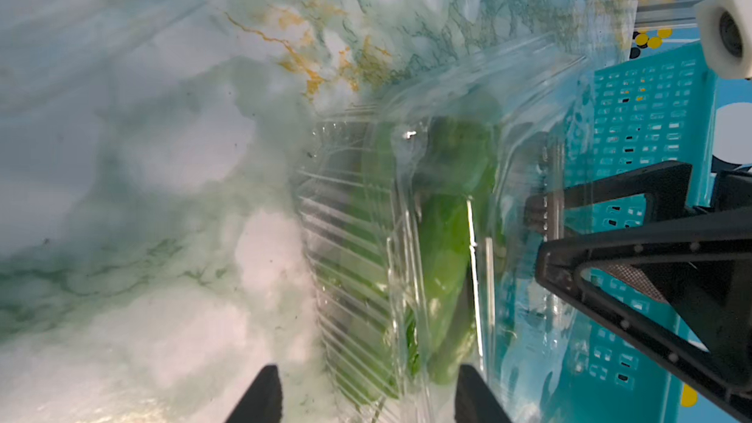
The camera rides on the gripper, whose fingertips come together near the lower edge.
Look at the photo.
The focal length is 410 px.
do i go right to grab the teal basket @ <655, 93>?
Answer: yes
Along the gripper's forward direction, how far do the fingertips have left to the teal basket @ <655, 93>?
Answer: 25.1 centimetres
